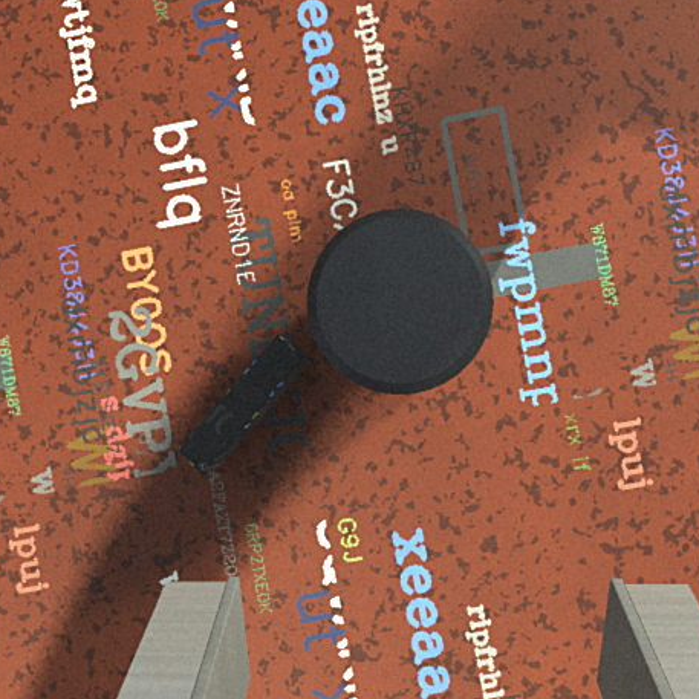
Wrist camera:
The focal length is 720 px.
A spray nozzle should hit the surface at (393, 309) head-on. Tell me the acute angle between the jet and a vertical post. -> 0°
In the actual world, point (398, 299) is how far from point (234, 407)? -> 0.13 metres
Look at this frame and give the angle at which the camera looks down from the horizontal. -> 85°
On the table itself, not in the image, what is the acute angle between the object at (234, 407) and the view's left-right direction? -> 49°
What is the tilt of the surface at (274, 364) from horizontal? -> 0°
